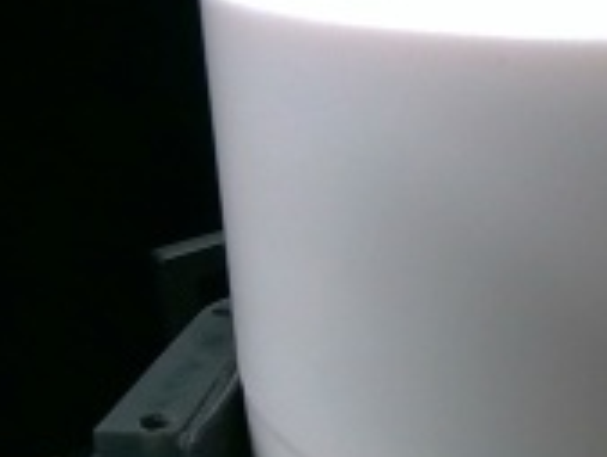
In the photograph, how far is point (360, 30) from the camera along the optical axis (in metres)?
0.047

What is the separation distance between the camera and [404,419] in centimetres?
5.4

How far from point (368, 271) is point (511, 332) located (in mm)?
10

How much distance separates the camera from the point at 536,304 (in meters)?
0.047

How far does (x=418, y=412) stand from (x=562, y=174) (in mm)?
19

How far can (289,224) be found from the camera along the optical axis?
0.183 feet

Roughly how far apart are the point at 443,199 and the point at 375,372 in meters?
0.014

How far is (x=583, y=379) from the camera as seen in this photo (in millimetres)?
48

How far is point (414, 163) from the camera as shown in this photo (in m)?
0.047

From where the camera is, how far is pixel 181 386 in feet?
0.259

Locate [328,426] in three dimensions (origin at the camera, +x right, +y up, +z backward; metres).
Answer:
(0.002, -0.015, -0.058)

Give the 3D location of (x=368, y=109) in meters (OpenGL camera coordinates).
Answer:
(0.004, 0.007, -0.048)

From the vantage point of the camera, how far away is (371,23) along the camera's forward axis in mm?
46

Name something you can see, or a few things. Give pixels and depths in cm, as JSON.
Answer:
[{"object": "white lid", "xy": [572, 289], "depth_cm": 4.6}]
